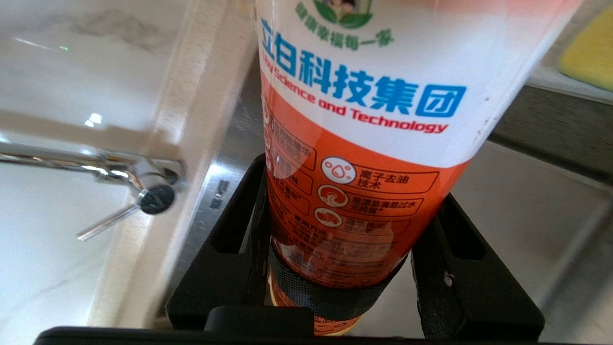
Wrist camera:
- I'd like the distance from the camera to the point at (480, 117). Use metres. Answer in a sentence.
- Measured from the camera, the point at (480, 117) is 0.062 m away.
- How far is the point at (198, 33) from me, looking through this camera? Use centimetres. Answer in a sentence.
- The depth of the point at (198, 33) is 44.9 cm.
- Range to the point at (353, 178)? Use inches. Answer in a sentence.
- The point at (353, 178) appears at a camera distance of 2.8 in.
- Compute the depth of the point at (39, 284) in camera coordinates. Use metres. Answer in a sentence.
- The point at (39, 284) lies at roughly 0.460 m from the camera.
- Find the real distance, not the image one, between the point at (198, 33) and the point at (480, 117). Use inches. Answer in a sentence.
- In the real scene, the point at (198, 33) and the point at (480, 117) are separated by 18.7 in, point to point.
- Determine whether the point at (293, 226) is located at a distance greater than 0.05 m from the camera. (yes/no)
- Yes
